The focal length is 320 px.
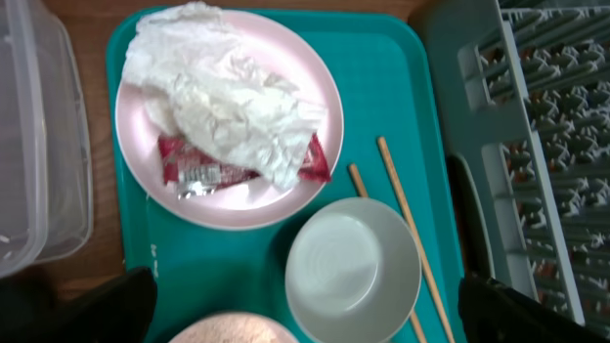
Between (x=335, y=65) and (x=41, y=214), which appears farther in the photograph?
(x=335, y=65)

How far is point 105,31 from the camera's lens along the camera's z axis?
265 mm

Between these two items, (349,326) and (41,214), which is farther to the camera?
(349,326)

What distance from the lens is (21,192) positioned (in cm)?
23.5

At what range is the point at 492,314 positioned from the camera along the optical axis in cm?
7.8

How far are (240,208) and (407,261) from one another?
15.3cm

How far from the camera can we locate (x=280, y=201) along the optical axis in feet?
0.936

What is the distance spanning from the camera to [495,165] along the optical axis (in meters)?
0.291

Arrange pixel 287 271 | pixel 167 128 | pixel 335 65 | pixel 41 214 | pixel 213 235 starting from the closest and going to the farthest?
pixel 41 214
pixel 167 128
pixel 287 271
pixel 213 235
pixel 335 65

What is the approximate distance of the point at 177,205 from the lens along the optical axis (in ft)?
0.824

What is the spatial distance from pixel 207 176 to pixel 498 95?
10.27 inches

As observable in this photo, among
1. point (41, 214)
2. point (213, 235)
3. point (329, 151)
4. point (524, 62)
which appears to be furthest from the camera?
point (524, 62)

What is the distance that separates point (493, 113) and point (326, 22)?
179 mm

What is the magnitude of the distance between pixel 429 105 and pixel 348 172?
0.114m

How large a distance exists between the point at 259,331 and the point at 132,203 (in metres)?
0.139

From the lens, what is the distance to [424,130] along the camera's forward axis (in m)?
0.334

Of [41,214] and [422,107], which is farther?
[422,107]

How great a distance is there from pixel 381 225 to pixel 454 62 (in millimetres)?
175

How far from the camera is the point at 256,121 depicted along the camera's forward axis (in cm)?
23.9

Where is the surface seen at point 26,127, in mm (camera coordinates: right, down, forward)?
(-136, -22, 156)

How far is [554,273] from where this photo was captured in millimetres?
261

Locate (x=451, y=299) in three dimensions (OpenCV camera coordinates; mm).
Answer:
(152, 133, 326)

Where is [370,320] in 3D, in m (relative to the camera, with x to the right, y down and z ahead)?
(0.057, 0.130, 0.276)
